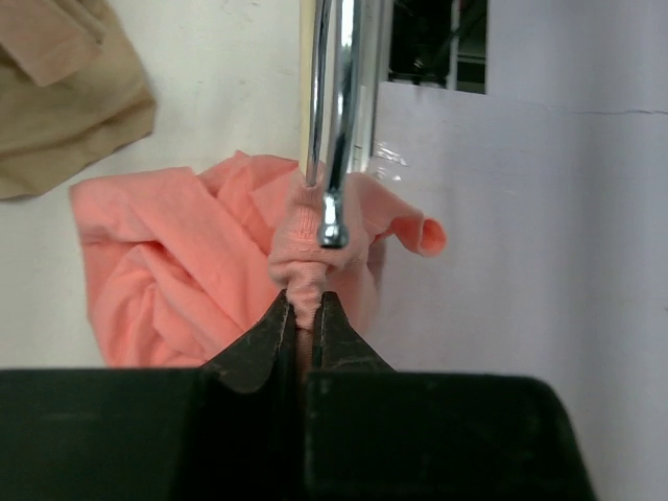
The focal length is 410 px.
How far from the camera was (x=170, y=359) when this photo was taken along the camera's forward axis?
1.334 ft

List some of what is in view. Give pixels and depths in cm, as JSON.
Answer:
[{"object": "metal hook", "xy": [334, 125], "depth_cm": 11.7}]

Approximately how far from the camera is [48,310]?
42.2 cm

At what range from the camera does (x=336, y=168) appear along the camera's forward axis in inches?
4.68

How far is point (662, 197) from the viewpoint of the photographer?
1.501 feet

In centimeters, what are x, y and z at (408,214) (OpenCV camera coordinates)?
(5.4, -2.6, 27.0)

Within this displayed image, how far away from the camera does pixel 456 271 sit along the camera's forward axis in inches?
17.17

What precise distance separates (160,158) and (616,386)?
1.789 ft

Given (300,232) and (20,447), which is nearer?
(20,447)

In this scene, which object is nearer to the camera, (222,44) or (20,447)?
(20,447)

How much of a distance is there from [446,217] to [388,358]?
0.534 ft

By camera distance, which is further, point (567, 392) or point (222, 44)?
point (222, 44)

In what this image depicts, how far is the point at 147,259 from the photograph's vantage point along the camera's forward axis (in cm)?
38.4

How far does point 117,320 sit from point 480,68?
0.486 meters

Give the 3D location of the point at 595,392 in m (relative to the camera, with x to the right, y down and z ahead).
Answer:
(0.281, 0.144, 0.423)

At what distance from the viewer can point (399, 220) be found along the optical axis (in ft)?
0.899

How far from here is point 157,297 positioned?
0.395 meters

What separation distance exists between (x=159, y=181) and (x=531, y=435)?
1.345 ft
